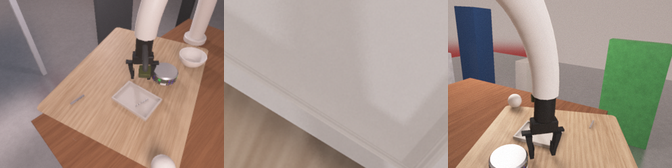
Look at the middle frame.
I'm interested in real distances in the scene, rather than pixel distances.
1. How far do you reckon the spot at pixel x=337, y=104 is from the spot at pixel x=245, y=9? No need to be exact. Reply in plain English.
The vector from the spot at pixel x=337, y=104 to the spot at pixel x=245, y=9 has a length of 3 centimetres.
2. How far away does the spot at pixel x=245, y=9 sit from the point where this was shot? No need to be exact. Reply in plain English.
The range from the camera to the spot at pixel x=245, y=9 is 11 centimetres.
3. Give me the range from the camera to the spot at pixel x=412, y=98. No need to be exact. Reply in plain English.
The spot at pixel x=412, y=98 lies at roughly 12 centimetres from the camera.
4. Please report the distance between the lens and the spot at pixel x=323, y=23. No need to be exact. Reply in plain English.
The camera sees the spot at pixel x=323, y=23 at a depth of 11 centimetres.
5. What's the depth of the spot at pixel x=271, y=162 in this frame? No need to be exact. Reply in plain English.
The spot at pixel x=271, y=162 appears at a camera distance of 12 centimetres.
